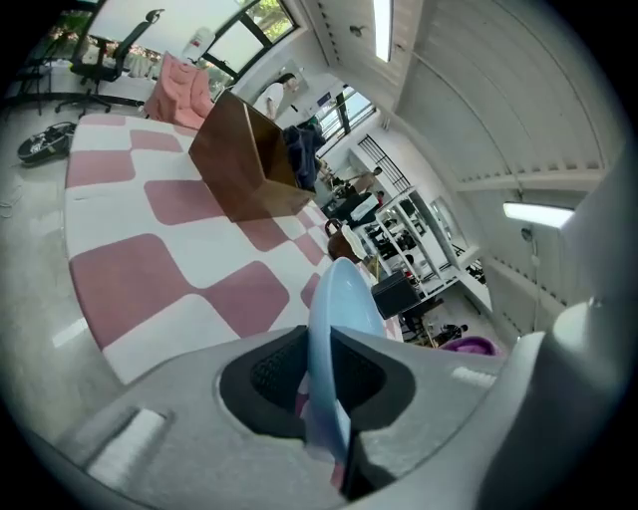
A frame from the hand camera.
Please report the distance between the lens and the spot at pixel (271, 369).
approximately 6.8 cm
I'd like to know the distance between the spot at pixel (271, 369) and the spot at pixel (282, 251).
approximately 17.2 cm
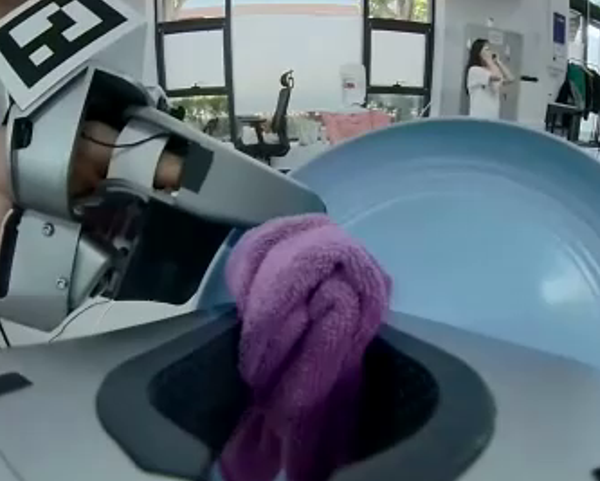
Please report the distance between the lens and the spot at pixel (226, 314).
approximately 9.6 cm
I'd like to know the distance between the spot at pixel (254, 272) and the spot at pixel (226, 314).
approximately 1.8 cm
